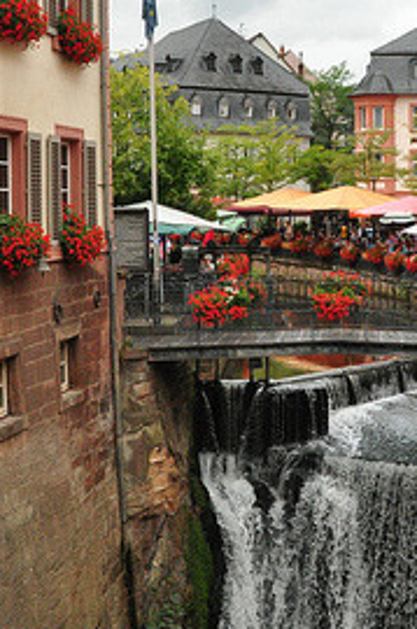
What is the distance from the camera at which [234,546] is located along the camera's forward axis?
1969cm

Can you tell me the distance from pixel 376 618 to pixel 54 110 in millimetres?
9835

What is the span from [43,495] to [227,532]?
563 centimetres

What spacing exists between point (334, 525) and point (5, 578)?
7049 mm

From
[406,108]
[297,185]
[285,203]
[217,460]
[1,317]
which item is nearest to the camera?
[1,317]

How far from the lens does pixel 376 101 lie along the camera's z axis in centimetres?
7128

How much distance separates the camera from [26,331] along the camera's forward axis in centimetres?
1454

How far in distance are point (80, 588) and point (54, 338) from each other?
3.61 m

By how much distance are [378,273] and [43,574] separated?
966cm

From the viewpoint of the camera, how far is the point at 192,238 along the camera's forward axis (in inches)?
1437

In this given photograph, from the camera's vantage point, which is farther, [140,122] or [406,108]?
[406,108]

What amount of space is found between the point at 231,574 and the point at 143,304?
5.04 m

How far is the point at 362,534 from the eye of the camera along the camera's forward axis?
1885 centimetres

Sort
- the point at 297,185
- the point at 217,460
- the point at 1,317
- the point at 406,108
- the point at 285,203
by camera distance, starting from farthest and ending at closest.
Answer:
1. the point at 406,108
2. the point at 297,185
3. the point at 285,203
4. the point at 217,460
5. the point at 1,317

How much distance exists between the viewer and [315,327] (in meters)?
18.5

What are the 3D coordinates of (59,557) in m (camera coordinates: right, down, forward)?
(-2.00, 3.30, 15.41)

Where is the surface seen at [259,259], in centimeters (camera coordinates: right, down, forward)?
(140, -150, 2998)

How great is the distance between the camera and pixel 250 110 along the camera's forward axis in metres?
70.7

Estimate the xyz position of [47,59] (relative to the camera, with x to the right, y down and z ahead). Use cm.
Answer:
(-219, -350, 1523)

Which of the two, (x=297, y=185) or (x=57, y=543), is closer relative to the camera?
(x=57, y=543)

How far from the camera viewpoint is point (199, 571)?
63.0ft

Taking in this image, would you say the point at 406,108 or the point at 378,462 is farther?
the point at 406,108

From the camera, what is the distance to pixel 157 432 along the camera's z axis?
18.5 m
